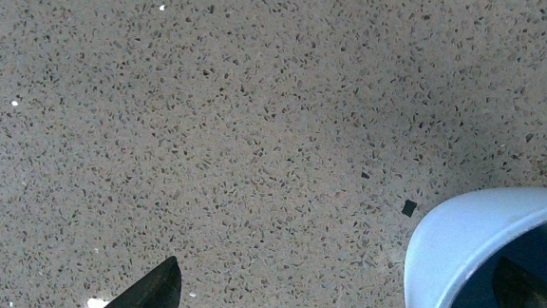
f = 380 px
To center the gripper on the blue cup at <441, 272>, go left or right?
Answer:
To center on the blue cup at <441, 272>, the arm must translate right.
